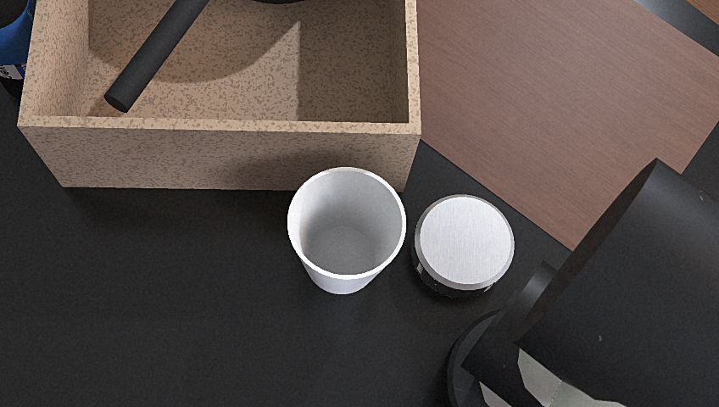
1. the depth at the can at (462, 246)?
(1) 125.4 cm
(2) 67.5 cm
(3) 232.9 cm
2
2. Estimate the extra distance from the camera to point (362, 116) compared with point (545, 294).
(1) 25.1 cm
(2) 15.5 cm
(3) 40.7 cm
3
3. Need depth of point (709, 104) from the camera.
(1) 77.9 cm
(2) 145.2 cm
1
